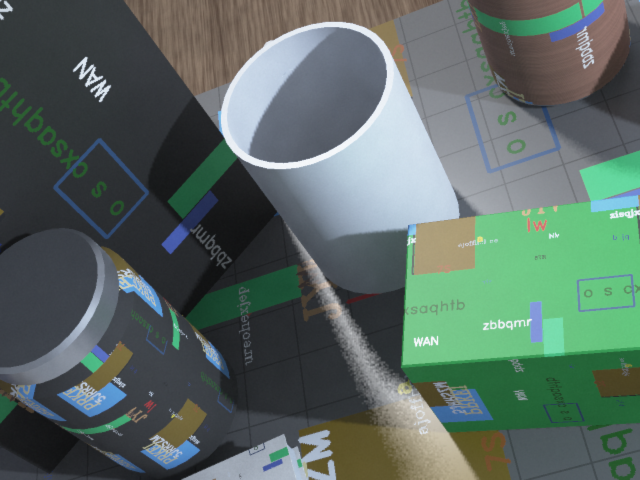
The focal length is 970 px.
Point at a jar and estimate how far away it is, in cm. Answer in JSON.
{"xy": [109, 356], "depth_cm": 38.9}
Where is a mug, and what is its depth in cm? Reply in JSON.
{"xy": [352, 180], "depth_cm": 41.2}
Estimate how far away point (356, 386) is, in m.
0.463
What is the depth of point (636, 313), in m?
0.353
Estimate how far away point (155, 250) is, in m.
0.485
